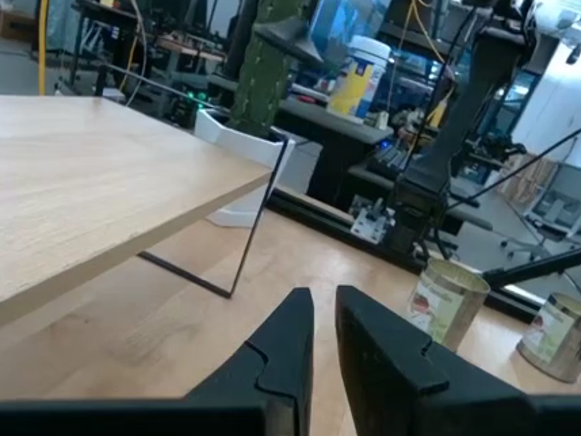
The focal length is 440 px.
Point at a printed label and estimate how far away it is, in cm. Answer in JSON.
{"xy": [551, 324], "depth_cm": 55.1}
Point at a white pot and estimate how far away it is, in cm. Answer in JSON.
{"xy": [236, 215], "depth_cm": 63.5}
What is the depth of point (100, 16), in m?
3.55
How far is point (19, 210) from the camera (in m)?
0.19
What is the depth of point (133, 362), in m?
0.34
